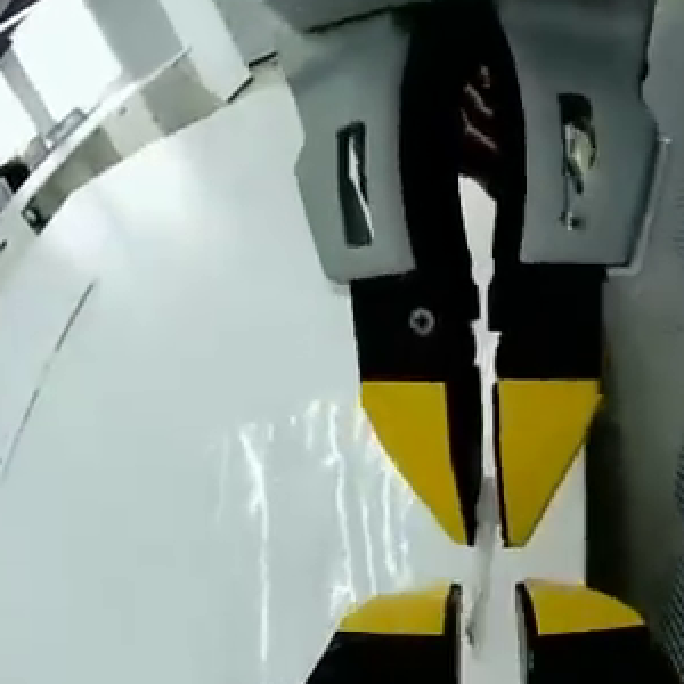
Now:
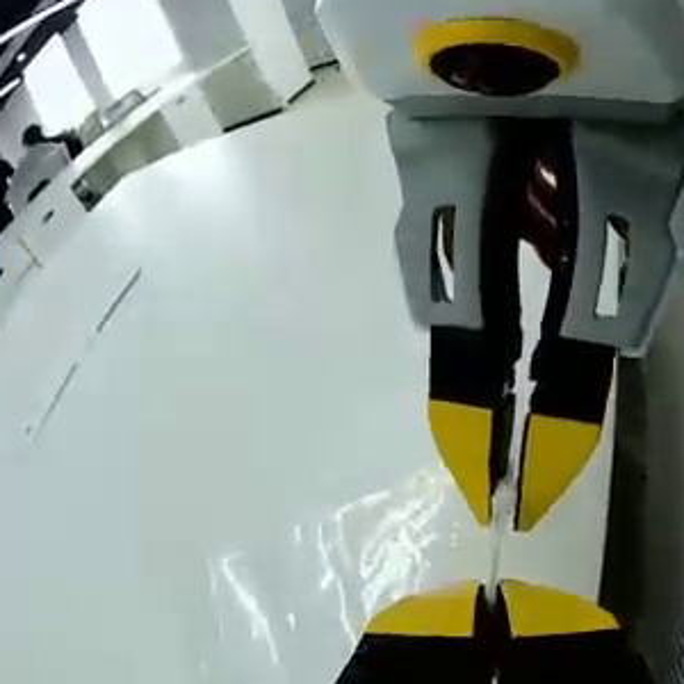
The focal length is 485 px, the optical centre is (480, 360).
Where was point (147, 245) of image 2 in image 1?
[96, 258]
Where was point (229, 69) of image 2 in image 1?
[167, 75]
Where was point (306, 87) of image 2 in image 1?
[245, 85]
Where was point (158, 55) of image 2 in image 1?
[96, 71]
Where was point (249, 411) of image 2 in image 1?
[207, 419]
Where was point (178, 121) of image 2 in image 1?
[120, 134]
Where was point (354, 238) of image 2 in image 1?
[296, 226]
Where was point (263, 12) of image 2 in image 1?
[196, 14]
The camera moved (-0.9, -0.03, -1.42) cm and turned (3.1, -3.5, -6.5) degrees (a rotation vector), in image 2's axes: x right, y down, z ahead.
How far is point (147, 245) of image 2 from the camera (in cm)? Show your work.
Same point in image 1: (96, 258)
Lens distortion: too large to triangulate
Estimated depth ~ 57.3 cm
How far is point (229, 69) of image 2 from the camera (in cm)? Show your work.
Same point in image 1: (167, 75)
Lens distortion: too large to triangulate
Estimated depth ~ 297.3 cm
